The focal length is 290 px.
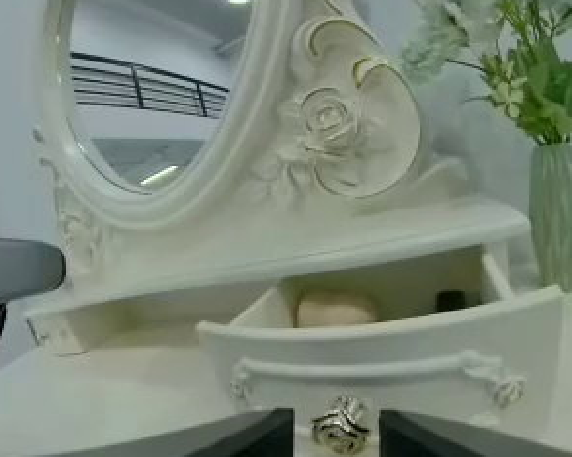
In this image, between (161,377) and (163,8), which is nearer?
(161,377)

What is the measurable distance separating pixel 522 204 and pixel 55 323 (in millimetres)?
664

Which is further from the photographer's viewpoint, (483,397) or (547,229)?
(547,229)

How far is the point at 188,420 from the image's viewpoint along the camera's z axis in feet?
0.647

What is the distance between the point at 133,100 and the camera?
146.33 inches

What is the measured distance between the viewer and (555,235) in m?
0.177

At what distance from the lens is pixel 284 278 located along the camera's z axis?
201mm

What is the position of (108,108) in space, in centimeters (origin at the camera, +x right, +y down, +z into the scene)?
(-225.3, -153.2, 344.6)

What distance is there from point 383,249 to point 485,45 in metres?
0.135

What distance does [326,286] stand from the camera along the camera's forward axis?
0.200 m

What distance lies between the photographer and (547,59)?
14.4 centimetres

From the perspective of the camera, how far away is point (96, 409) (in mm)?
246

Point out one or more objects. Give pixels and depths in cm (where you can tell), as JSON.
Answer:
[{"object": "ornate white oval mirror", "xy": [159, 30]}, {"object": "pale green vase", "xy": [559, 217], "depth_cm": 17.2}]

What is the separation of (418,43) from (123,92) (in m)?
4.386

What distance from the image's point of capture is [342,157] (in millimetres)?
283

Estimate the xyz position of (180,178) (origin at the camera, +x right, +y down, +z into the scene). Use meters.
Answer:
(-0.132, -0.063, 0.368)

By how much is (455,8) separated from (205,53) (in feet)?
15.575

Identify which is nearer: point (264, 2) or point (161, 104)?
point (264, 2)
